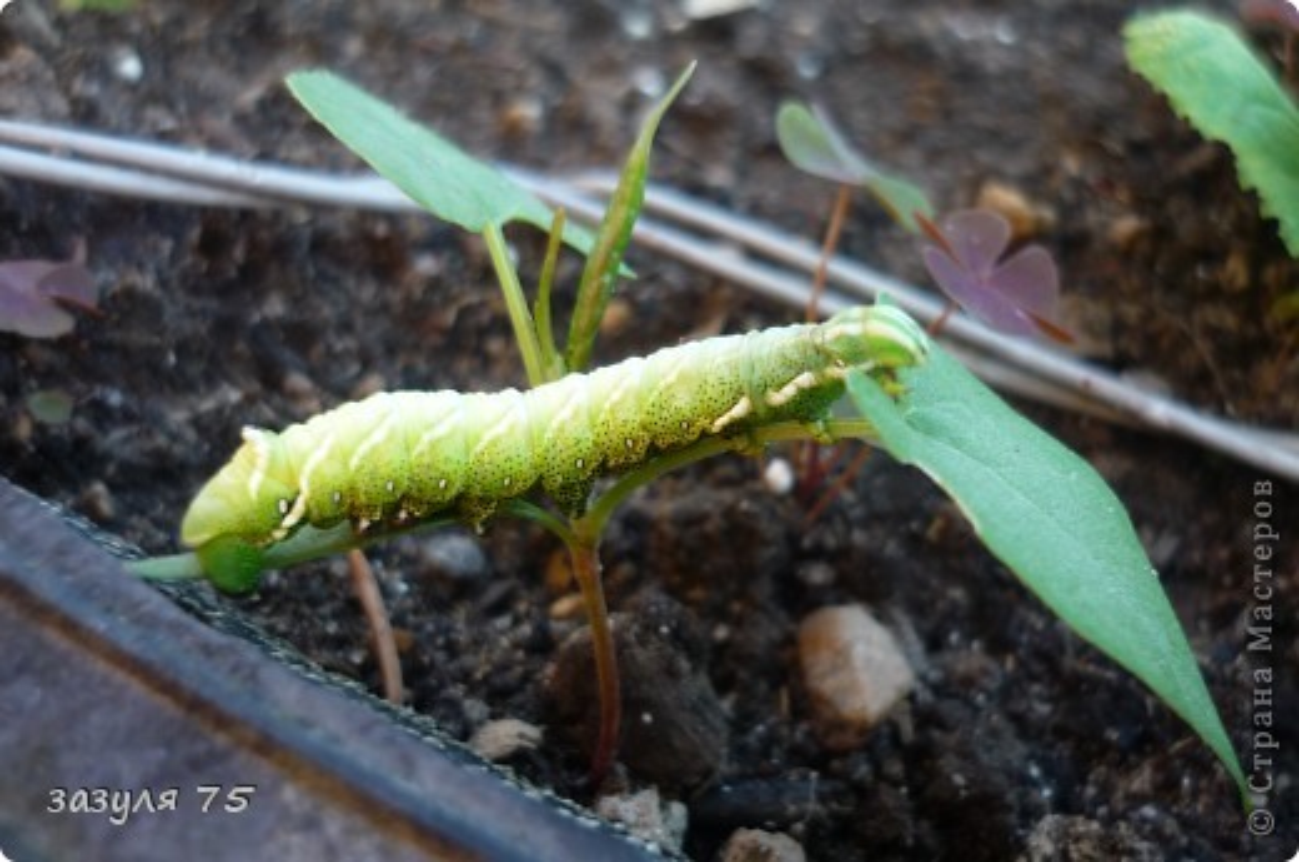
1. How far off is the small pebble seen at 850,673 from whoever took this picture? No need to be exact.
about 23 cm
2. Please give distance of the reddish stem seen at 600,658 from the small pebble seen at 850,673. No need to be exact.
about 4 cm
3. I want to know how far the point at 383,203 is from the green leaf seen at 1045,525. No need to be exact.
about 12 cm
